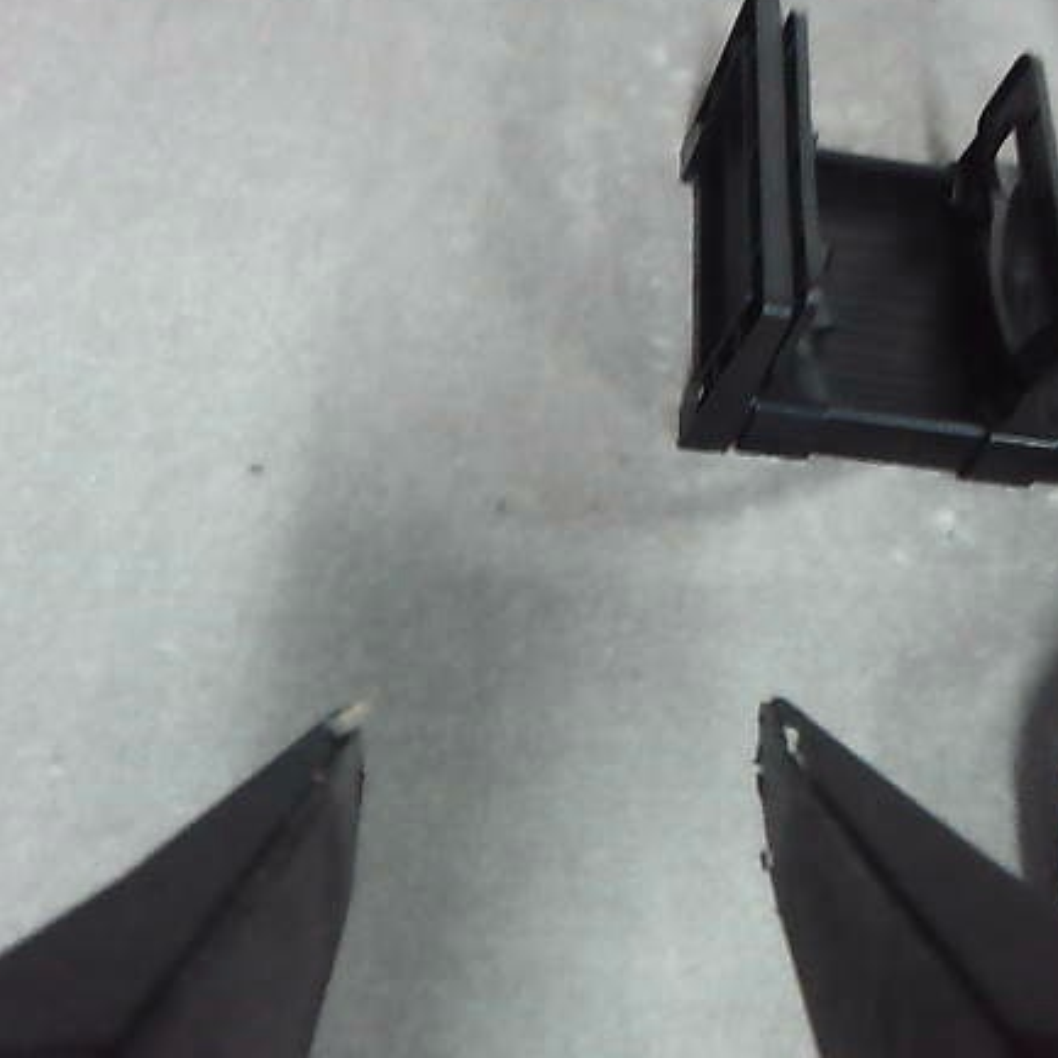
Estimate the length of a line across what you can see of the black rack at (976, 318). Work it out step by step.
True size ≈ 13.1 cm
Edge pixels: (987, 479), (1036, 59)
Size in the image = √((1036 − 987)² + (479 − 59)²) = 423 px
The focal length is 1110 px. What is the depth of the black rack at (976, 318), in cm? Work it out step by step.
Distance = focal length × true size / size in the image = 1110 × 13.1 / 423 = 34.4 cm
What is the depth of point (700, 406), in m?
0.33
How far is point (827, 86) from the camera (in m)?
0.43
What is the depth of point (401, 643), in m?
0.31
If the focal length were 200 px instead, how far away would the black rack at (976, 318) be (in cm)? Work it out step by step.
Distance = focal length × true size / size in the image = 200 × 13.1 / 423 = 6.2 cm
